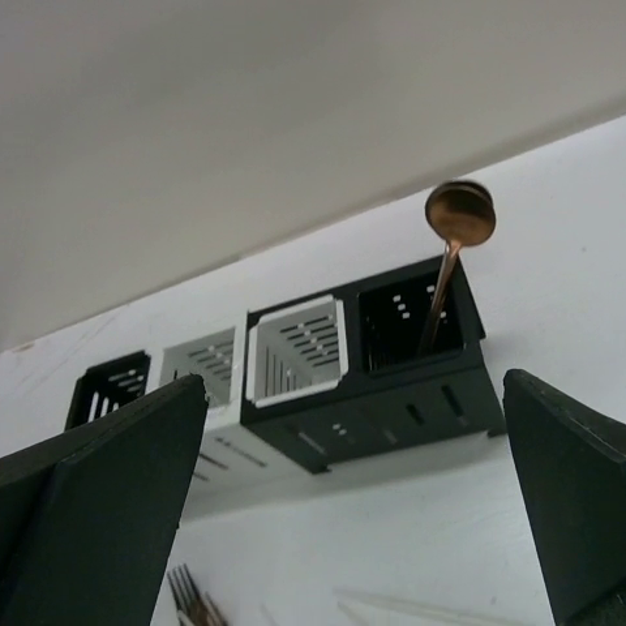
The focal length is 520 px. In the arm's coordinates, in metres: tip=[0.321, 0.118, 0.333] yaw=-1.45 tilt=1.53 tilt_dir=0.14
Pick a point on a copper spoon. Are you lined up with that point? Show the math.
Copper spoon: at (461, 214)
Where the gripper would land, going straight down: (522, 581)
Error right in the image ≈ 0.022 m (as if seen from straight overhead; perspective puts the point's pixel left of the landing spot)
Error up in the image ≈ 0.200 m
Image right, in the arm's axes = (cos(yaw), sin(yaw)) = (cos(-1.45), sin(-1.45)) = (0.121, -0.993)
Image up, in the arm's axes = (-sin(yaw), cos(yaw)) = (0.993, 0.121)
Move = error right × image right + error up × image up = 0.022 × (0.121, -0.993) + 0.200 × (0.993, 0.121) = (0.201, 0.002) m
Goal = tip + move = (0.321, 0.118) + (0.201, 0.002) = (0.522, 0.120) m
Distance to move = √(0.201² + 0.002²) = 0.201 m
Lined up (within 0.02 m)? 0.201 ≥ 0.02, so no
